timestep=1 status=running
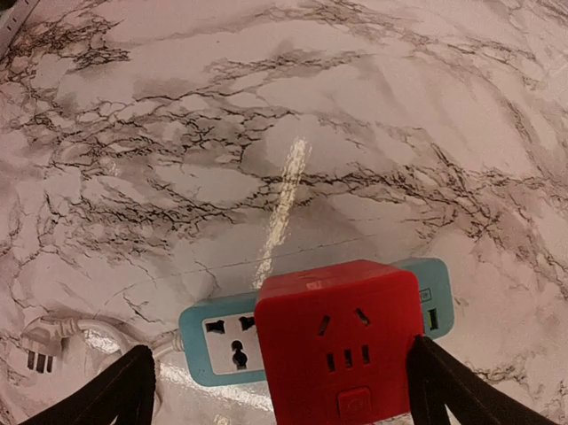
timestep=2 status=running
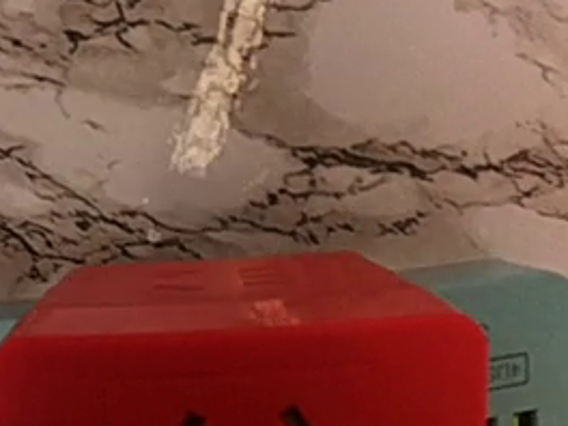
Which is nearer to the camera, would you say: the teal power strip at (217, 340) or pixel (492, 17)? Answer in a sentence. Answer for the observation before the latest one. In the comparison between the teal power strip at (217, 340) and pixel (492, 17), the closer to the camera is the teal power strip at (217, 340).
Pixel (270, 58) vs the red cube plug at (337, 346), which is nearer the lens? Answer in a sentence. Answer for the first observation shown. Between pixel (270, 58) and the red cube plug at (337, 346), the one that comes first in depth is the red cube plug at (337, 346).
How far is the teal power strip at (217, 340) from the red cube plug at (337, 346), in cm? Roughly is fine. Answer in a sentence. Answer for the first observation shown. The red cube plug at (337, 346) lies at a distance from the teal power strip at (217, 340) of about 8 cm.
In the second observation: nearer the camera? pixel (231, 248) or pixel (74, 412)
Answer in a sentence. Of pixel (74, 412) and pixel (231, 248), the one nearer the lens is pixel (74, 412).
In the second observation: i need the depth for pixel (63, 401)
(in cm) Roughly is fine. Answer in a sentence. The camera is separated from pixel (63, 401) by 8 cm.
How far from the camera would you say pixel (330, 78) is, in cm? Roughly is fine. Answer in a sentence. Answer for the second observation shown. As far as I can tell, pixel (330, 78) is 18 cm from the camera.
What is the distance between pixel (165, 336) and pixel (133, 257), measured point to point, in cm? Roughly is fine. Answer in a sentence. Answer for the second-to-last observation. As the crow flies, pixel (165, 336) to pixel (133, 257) is 6 cm.
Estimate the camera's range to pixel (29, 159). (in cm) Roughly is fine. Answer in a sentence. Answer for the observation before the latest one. The estimated depth of pixel (29, 159) from the camera is 21 cm.
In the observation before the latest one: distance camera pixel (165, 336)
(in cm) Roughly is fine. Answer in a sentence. Pixel (165, 336) is at a depth of 19 cm.
